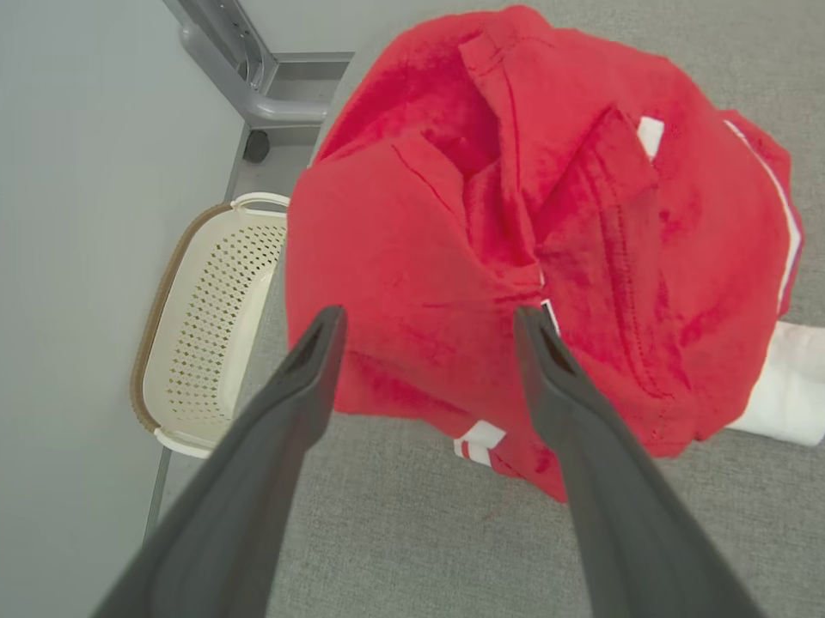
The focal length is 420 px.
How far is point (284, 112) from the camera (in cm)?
71.6
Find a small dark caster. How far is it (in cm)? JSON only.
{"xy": [257, 146], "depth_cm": 77.6}
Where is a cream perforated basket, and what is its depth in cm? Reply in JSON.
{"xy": [154, 326], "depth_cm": 52.1}
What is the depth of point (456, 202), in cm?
12.3
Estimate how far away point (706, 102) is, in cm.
16.7
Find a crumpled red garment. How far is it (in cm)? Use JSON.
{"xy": [520, 214], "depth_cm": 12.4}
